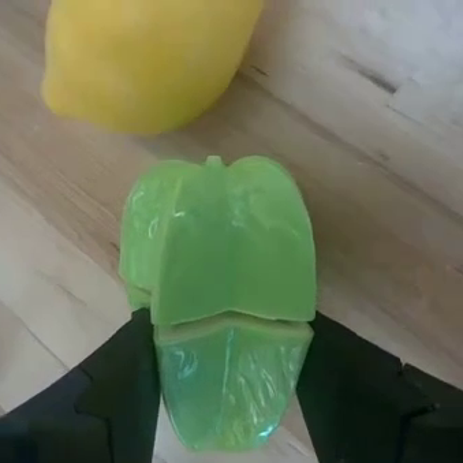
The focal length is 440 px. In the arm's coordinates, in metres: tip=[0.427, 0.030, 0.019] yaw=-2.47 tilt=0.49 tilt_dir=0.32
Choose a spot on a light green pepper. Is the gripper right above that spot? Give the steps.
Light green pepper: pixel (220, 273)
Where the gripper would land: (227, 323)
Offset right in the image ≈ 0.006 m
Offset up in the image ≈ 0.017 m
Image right, in the arm's axes = (cos(yaw), sin(yaw)) = (cos(-2.47), sin(-2.47)) = (-0.783, -0.622)
Image up, in the arm's axes = (-sin(yaw), cos(yaw)) = (0.622, -0.783)
Move = offset right · image right + offset up · image up = 0.006 · (-0.783, -0.622) + 0.017 · (0.622, -0.783) = (0.006, -0.017) m
Target = tip + move = (0.427, 0.030) + (0.006, -0.017) = (0.433, 0.013) m
Length of the move = √(0.006² + (-0.017)²) = 0.018 m
Lined up (within 0.02 m)? 0.018 < 0.02, so yes
